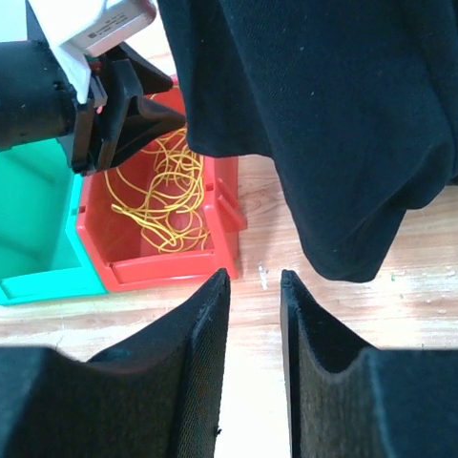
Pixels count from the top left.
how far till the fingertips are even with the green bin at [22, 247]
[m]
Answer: Approx. 0.165 meters.
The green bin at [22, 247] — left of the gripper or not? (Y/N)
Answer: Y.
